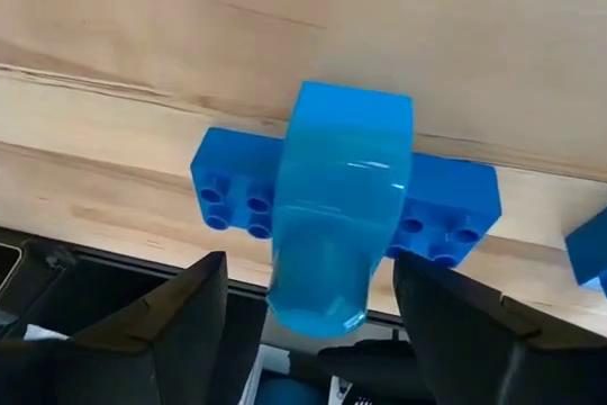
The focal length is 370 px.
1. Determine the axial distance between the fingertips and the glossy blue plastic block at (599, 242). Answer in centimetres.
1 centimetre
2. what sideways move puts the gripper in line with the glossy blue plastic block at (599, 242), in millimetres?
right 92 millimetres
